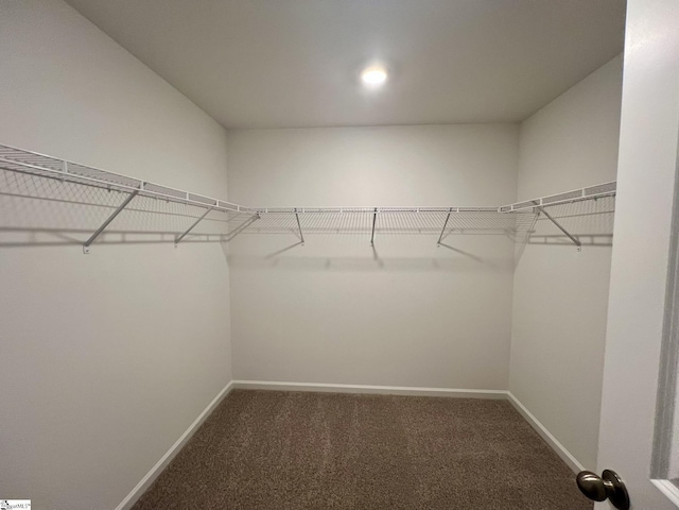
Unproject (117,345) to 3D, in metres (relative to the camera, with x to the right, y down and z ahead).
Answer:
(-1.16, 0.47, 1.35)

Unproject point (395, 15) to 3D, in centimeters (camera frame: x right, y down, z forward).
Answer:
(25, -108, 117)

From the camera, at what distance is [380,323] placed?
8.08 feet

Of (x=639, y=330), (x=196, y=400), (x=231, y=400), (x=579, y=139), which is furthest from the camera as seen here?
(x=231, y=400)

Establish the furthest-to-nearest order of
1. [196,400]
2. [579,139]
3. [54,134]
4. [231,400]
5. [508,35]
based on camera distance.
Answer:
[231,400] > [196,400] > [579,139] > [508,35] > [54,134]

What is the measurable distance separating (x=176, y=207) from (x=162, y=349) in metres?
0.94

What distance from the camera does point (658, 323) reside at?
43cm

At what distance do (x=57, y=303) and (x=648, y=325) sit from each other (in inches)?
72.0

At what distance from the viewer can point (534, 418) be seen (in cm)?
204

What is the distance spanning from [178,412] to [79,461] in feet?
2.20

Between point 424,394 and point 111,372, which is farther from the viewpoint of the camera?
point 424,394

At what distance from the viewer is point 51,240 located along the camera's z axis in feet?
3.51

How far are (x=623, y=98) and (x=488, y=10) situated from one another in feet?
3.25

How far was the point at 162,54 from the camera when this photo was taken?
1427mm

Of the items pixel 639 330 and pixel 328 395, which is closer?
pixel 639 330

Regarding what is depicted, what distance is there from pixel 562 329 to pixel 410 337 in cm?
113

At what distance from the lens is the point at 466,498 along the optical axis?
1492 mm

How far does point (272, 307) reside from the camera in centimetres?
252

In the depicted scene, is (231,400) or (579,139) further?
(231,400)

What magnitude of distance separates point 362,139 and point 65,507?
2.83 m

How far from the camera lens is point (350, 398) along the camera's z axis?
7.90 ft

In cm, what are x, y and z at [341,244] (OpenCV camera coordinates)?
(2, -10, 245)

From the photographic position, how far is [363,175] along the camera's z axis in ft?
7.82
